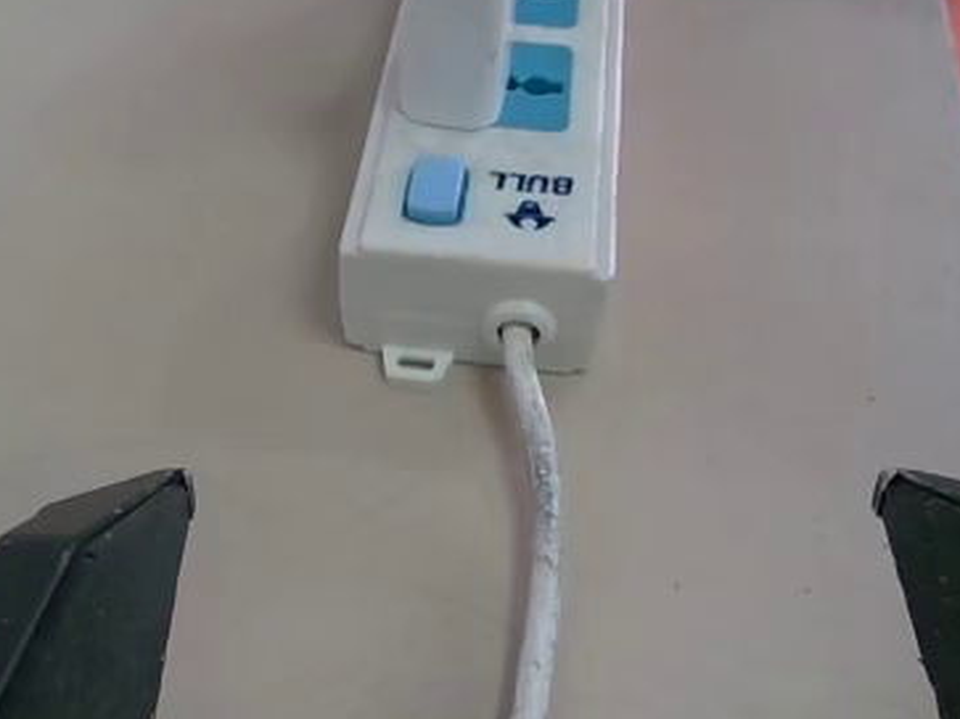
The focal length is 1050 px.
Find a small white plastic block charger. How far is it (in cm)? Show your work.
Position in the image: (480, 204)
Edge pixels: (373, 112), (616, 120)
Apparent span = sqrt((616 - 373)**2 + (120 - 112)**2) = 243 px
Actual span ~ 5.6 cm
Distance = focal length * actual span / apparent span = 1050 * 5.6 / 243 = 24.2 cm
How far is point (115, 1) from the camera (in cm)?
32.5
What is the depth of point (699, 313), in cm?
25.6
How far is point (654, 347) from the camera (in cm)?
24.9
